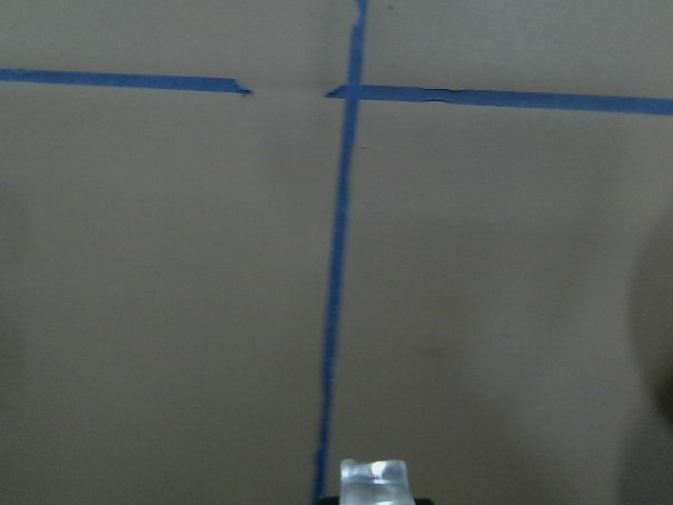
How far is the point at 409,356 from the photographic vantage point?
1.148ft

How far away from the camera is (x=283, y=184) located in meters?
0.363

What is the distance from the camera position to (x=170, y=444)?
0.385 meters

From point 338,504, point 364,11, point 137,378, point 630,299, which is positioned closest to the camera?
point 338,504

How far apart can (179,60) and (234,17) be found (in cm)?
5.1

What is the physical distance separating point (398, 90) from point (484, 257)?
0.410 feet

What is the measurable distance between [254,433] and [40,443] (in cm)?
18.0

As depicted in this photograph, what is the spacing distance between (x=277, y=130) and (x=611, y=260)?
23.6 centimetres

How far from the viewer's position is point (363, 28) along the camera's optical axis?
34.9 centimetres

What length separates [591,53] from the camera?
323mm

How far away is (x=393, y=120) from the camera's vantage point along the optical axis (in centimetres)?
34.7

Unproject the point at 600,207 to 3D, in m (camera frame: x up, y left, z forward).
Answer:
(0.028, -0.166, 0.325)

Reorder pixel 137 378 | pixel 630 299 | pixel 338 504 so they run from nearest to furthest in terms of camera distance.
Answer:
pixel 338 504
pixel 630 299
pixel 137 378

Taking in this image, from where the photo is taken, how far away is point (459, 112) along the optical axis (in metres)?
0.339

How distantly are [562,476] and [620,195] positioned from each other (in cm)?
18.4

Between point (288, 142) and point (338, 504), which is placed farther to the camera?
point (288, 142)

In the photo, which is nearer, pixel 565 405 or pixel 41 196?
pixel 565 405

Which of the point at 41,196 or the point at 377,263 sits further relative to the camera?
the point at 41,196

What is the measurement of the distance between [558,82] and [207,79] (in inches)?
9.40

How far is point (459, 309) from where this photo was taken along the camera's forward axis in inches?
13.50

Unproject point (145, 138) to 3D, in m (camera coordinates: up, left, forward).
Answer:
(0.085, 0.142, 0.381)

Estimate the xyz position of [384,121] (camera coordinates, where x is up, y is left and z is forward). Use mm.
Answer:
(88, -32, 348)

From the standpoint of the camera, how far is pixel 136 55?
38.0cm
